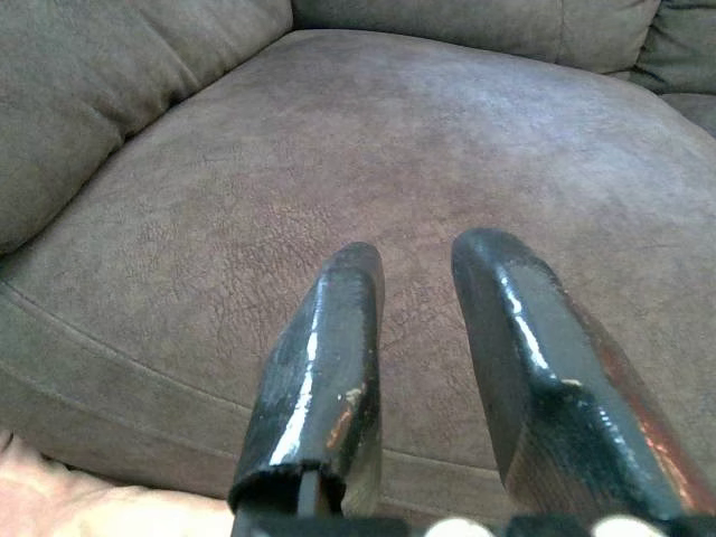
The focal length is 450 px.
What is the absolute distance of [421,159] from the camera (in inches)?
11.48

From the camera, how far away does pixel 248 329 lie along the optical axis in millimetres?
230

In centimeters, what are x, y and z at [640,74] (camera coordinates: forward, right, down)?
(56.5, 36.1, -23.6)

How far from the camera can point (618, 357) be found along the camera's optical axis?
0.198 ft

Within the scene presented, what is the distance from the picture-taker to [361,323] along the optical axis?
0.207 feet

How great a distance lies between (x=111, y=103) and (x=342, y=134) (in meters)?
0.147

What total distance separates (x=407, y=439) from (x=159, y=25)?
1.085 ft

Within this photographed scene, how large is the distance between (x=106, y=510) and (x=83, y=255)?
15.8cm

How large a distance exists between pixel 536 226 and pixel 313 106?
18.1cm

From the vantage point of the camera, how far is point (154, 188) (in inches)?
10.53

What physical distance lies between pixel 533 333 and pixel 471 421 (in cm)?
17.9

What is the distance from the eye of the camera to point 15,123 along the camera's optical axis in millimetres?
223

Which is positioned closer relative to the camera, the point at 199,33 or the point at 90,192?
the point at 90,192

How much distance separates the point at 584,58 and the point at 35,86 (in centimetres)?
56.9

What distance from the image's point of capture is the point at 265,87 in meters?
0.359

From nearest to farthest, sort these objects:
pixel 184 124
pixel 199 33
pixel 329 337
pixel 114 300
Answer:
pixel 329 337, pixel 114 300, pixel 184 124, pixel 199 33

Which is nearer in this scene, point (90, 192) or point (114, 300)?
point (114, 300)

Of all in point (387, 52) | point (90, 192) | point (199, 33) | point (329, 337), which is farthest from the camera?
point (387, 52)

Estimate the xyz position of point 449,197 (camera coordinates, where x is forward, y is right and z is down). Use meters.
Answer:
(0.270, 0.056, -0.038)

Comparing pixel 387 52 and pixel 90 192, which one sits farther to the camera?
pixel 387 52

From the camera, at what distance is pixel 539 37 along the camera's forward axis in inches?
21.00

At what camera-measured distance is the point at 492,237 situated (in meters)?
0.084

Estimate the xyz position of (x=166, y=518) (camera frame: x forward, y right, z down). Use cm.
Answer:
(26.6, -11.4, 15.5)
